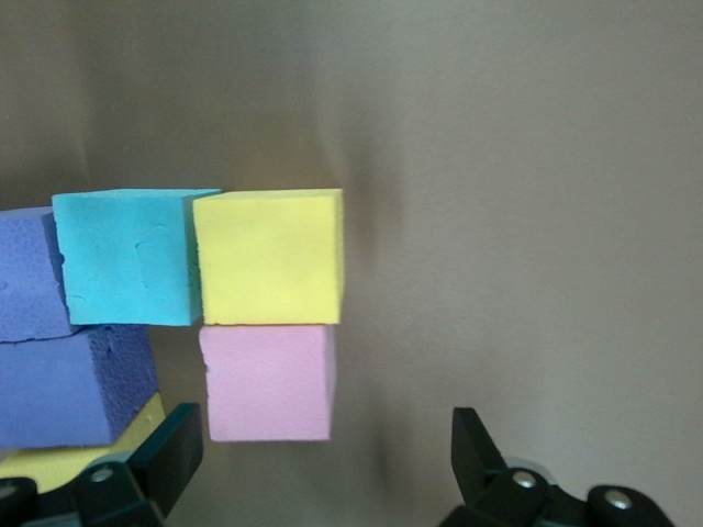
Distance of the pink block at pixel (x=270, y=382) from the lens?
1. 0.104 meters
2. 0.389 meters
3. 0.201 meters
3
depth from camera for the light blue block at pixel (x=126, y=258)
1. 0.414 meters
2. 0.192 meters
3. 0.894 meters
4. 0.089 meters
2
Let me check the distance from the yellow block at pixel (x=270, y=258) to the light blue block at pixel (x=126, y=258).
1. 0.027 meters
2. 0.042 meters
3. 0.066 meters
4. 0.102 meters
3
